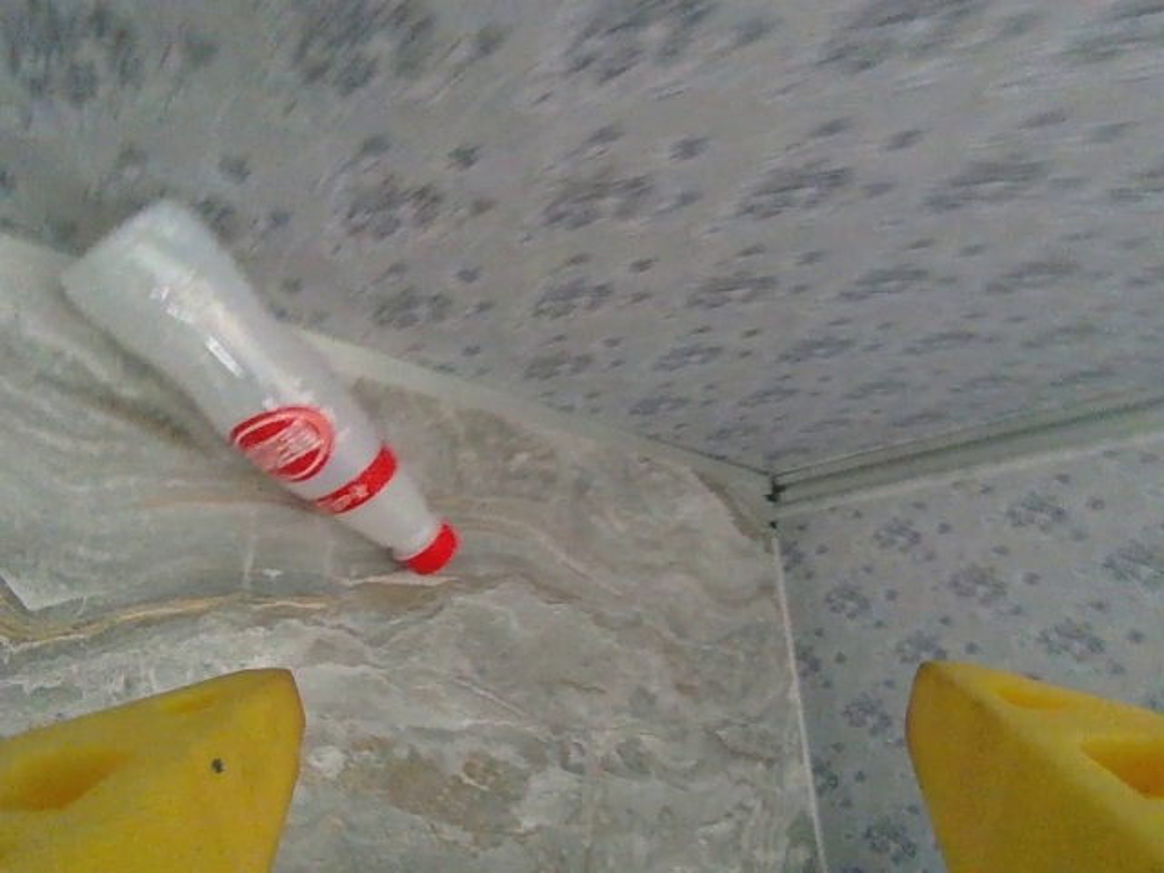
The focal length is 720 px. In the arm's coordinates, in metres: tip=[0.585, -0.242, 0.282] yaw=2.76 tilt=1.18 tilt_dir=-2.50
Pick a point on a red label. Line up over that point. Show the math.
Red label: at (288, 441)
Spot straight below the gripper: (13, 756)
Gap right in the image: about 0.046 m
Gap up in the image: about 0.121 m
Image right, in the arm's axes = (cos(yaw), sin(yaw)) = (cos(2.76), sin(2.76)) = (-0.928, 0.372)
Image up, in the arm's axes = (-sin(yaw), cos(yaw)) = (-0.372, -0.928)
Move = gap right * image right + gap up * image up = 0.046 * (-0.928, 0.372) + 0.121 * (-0.372, -0.928) = (-0.088, -0.095) m
Goal = tip + move = (0.585, -0.242) + (-0.088, -0.095) = (0.497, -0.337) m
Length of the move = sqrt((-0.088)^2 + (-0.095)^2) = 0.129 m
Lined up to begin with (within 0.02 m)? 0.129 >= 0.02, so no
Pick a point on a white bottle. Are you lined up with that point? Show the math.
White bottle: at (159, 282)
Spot straight below the gripper: (13, 756)
Gap right in the image: about -0.020 m (measured in the arm's xy plane; from this camera angle, the point appears right of the landing spot)
Gap up in the image: about 0.155 m
Image right, in the arm's axes = (cos(yaw), sin(yaw)) = (cos(2.76), sin(2.76)) = (-0.928, 0.372)
Image up, in the arm's axes = (-sin(yaw), cos(yaw)) = (-0.372, -0.928)
Move = gap right * image right + gap up * image up = -0.020 * (-0.928, 0.372) + 0.155 * (-0.372, -0.928) = (-0.039, -0.151) m
Goal = tip + move = (0.585, -0.242) + (-0.039, -0.151) = (0.546, -0.393) m
Length of the move = sqrt((-0.039)^2 + (-0.151)^2) = 0.156 m
Lined up (within 0.02 m)? 0.156 >= 0.02, so no
